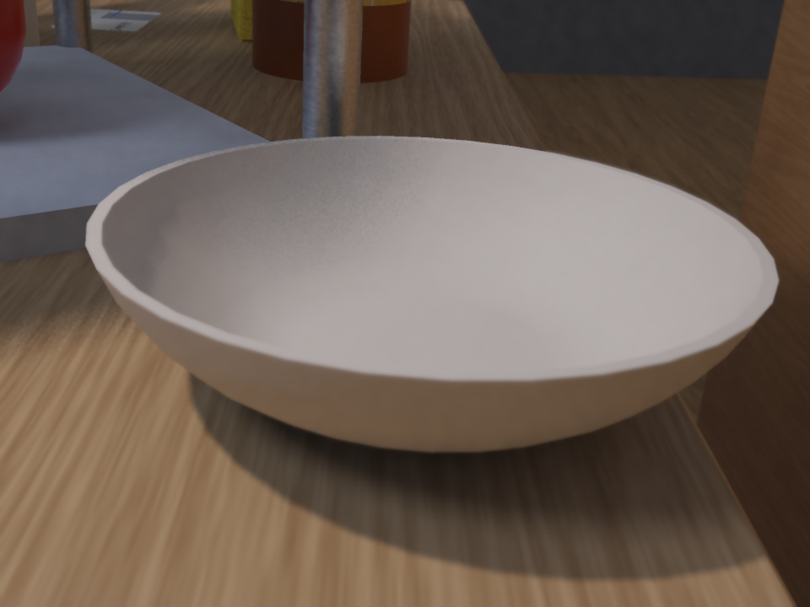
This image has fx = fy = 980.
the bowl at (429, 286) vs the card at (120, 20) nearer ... the bowl
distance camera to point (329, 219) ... 27 centimetres
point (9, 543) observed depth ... 16 centimetres
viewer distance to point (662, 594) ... 16 centimetres
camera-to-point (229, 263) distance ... 25 centimetres
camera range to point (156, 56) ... 56 centimetres
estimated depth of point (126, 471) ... 19 centimetres
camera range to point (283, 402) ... 16 centimetres
